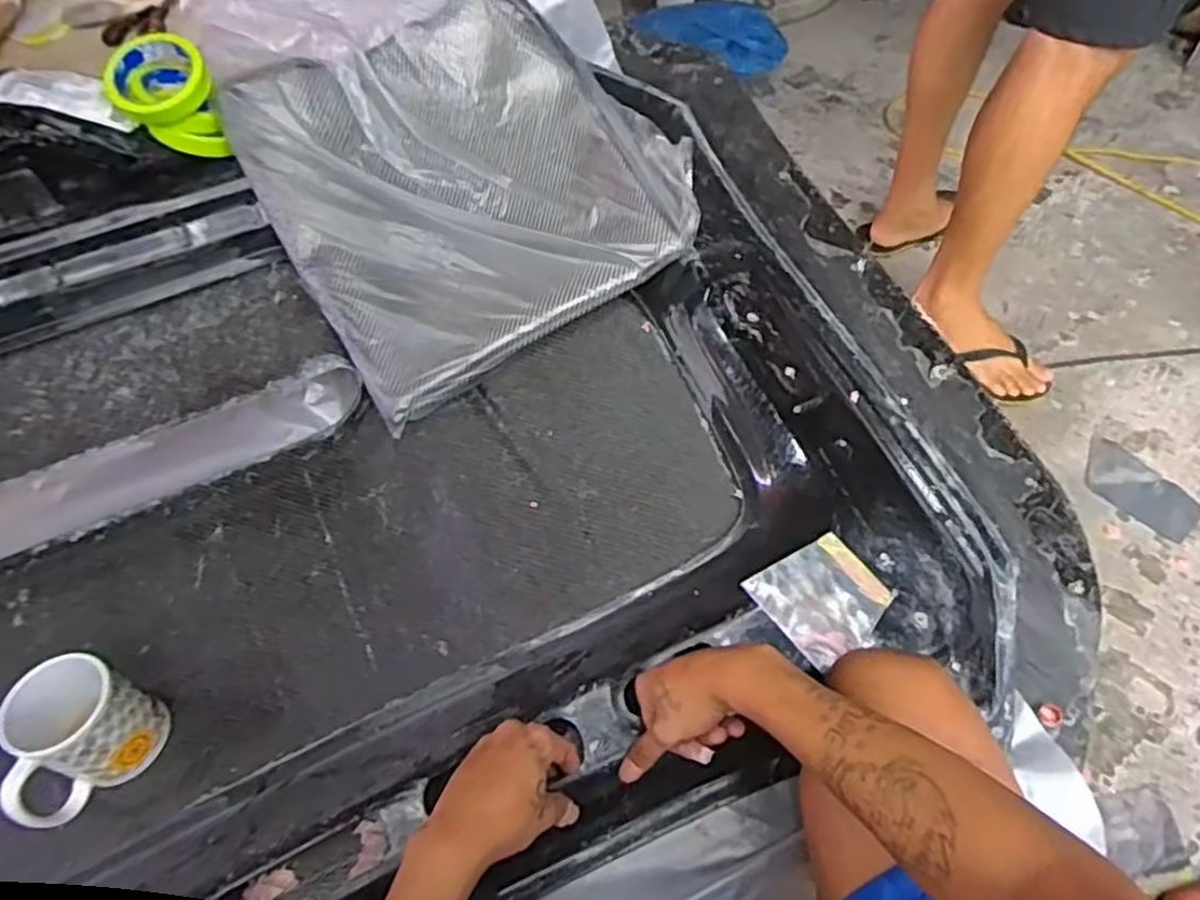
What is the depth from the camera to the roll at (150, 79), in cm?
78.9
